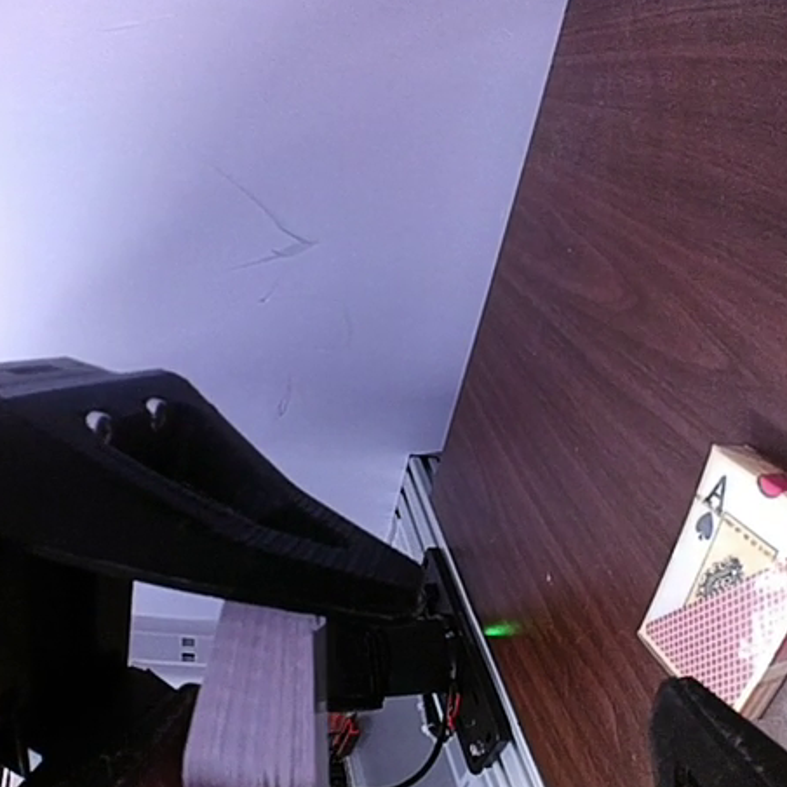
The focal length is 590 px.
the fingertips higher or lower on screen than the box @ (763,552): lower
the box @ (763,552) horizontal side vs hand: right
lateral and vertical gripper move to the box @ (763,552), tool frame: right 11.2 cm, then down 3.0 cm
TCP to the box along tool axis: 7.9 cm
